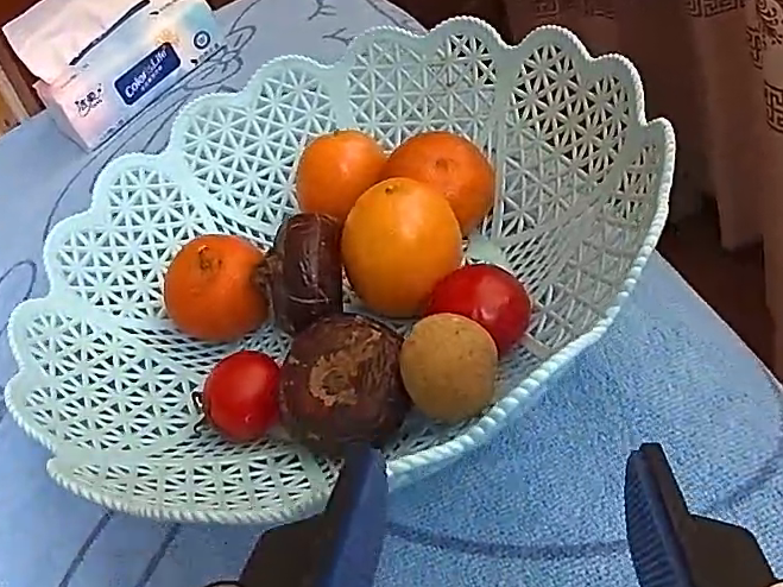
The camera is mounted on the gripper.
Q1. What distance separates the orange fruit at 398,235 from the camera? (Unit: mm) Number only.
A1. 208

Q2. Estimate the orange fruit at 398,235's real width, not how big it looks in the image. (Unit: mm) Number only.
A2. 33

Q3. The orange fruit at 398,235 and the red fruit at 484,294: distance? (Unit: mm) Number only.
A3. 30

